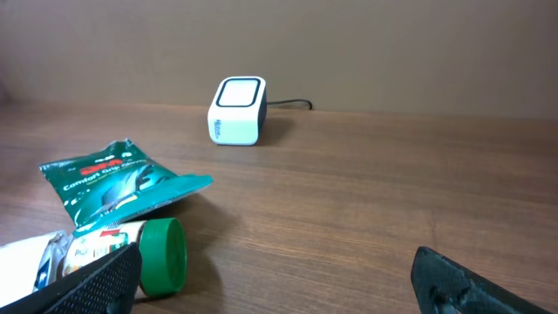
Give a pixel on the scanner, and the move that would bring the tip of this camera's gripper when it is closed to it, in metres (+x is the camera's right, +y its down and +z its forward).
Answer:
(237, 111), offset (-0.065, -0.110, 0.380)

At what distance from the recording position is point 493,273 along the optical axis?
0.255 metres

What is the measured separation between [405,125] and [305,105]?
0.203 metres

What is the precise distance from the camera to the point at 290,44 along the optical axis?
54.8cm

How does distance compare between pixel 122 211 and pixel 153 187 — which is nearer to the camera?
pixel 122 211

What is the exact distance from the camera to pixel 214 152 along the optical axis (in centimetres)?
48.2

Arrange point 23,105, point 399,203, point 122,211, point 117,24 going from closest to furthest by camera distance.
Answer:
point 122,211, point 399,203, point 117,24, point 23,105

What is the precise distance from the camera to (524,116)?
0.503 meters

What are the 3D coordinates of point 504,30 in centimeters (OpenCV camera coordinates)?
(36.3, -20.0, 44.6)

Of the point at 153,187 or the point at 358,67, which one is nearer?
the point at 153,187

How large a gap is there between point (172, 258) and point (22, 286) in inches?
5.38

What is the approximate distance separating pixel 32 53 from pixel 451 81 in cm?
98.6

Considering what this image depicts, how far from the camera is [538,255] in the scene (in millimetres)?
268

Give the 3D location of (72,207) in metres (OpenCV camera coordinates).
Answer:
(-0.243, 0.061, 0.335)

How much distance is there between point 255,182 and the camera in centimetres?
40.0

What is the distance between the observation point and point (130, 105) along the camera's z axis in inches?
28.29

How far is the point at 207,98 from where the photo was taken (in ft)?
2.175

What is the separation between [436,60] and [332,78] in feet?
0.602
